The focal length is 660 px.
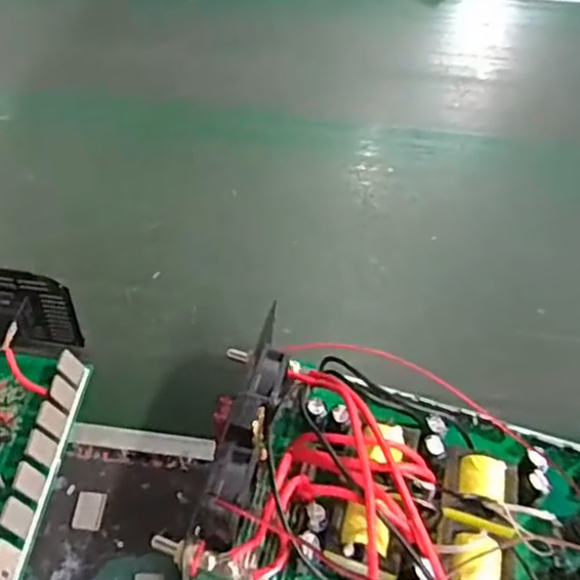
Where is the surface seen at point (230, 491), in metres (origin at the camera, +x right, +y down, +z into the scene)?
(-0.038, 0.118, 0.426)

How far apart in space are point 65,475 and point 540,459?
32.8 cm

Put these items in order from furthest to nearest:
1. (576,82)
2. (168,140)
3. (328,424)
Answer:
(576,82) > (168,140) > (328,424)

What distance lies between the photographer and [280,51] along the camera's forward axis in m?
1.001

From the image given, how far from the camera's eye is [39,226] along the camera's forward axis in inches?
27.66

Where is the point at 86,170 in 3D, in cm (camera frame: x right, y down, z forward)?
(-22.8, -13.5, 70.7)

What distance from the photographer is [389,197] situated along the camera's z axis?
2.281ft

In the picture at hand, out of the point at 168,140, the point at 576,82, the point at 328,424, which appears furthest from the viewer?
the point at 576,82

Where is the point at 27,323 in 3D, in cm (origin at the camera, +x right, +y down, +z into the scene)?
(-20.1, 2.3, 50.0)

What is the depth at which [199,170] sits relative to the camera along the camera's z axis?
69.7 centimetres

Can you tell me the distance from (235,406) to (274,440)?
7.6cm

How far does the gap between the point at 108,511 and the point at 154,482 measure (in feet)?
0.119

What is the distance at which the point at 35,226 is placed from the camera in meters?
0.702

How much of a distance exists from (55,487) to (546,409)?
1.216 ft

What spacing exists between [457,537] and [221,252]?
1.196ft

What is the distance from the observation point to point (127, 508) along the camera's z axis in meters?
0.480

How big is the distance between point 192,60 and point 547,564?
2.710 feet

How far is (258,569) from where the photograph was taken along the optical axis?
1.444 feet

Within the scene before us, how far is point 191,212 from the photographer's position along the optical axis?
704mm

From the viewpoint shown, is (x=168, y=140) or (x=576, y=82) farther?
(x=576, y=82)

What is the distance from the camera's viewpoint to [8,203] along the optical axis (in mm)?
701

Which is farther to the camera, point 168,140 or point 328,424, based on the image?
point 168,140
